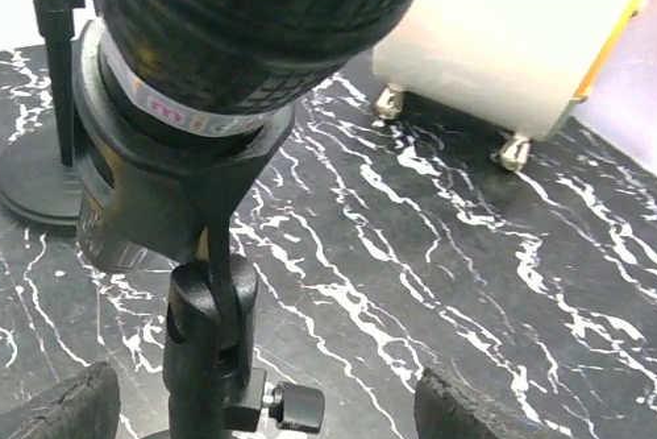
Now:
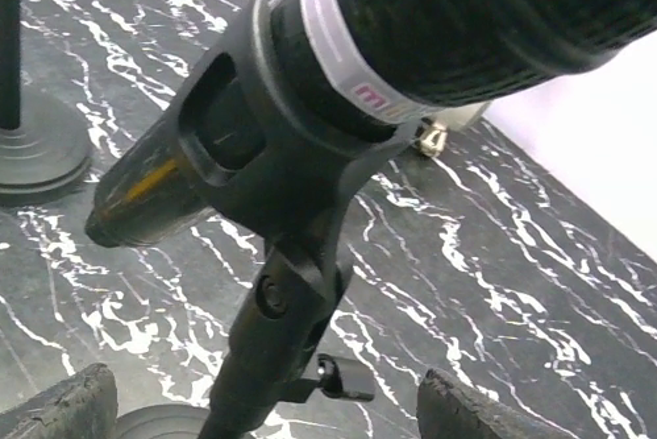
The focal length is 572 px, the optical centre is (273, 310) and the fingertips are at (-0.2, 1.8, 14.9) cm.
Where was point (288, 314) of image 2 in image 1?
[190, 339]
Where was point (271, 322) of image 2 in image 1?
[179, 347]
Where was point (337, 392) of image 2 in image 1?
[280, 421]
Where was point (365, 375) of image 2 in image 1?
[314, 404]
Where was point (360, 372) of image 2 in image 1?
[309, 401]
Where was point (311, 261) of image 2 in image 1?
[203, 285]
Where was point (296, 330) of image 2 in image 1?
[205, 355]
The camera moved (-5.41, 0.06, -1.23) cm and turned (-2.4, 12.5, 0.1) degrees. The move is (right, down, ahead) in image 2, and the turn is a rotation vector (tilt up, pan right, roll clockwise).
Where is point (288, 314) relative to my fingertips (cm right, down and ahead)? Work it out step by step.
Match in image 1: (190, 339)
Lens distortion: small
With the camera's turn undone = (190, 339) rotated by (2.4, -12.5, -0.1) degrees = (56, 316)
Parallax in x = 56 - 288 = -232 px
Pixels from centre = 56 - 273 = -217 px
Depth = (focal length * move right - pixels from centre * move ahead) / parallax = (572 * (-5.41) - (-217) * (-1.23)) / (-232) = (-3094.52 - 266.91) / (-232) = -3361.43 / (-232) = 14.5 cm
Right of the camera = (x - centre x) * depth / focal length = (288 - 273) * 14.5 / 572 = 0.4 cm
Down from the camera = (y - centre y) * depth / focal length = (314 - 310) * 14.5 / 572 = 0.1 cm
From the fingertips = (right, down, depth) - fingertips = (0.4, 0.1, 14.5) - (-0.2, 1.8, 14.9) = (0.6, -1.7, -0.4) cm
If I closed now, would that point be between the fingertips? maybe
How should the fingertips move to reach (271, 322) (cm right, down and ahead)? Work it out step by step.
Match in image 1: (179, 347)
Lens distortion: small
With the camera's turn undone = (179, 347) rotated by (2.4, -12.5, -0.1) degrees = (44, 325)
Parallax in x = 44 - 271 = -227 px
Pixels from centre = 44 - 273 = -229 px
Depth = (focal length * move right - pixels from centre * move ahead) / parallax = (572 * (-5.41) - (-229) * (-1.23)) / (-227) = (-3094.52 - 281.67) / (-227) = -3376.19 / (-227) = 14.9 cm
Right of the camera = (x - centre x) * depth / focal length = (271 - 273) * 14.9 / 572 = -0.1 cm
Down from the camera = (y - centre y) * depth / focal length = (322 - 310) * 14.9 / 572 = 0.3 cm
From the fingertips = (right, down, depth) - fingertips = (-0.1, 0.3, 14.9) - (-0.2, 1.8, 14.9) = (0.1, -1.5, 0.0) cm
If I closed now, would that point be between the fingertips? maybe
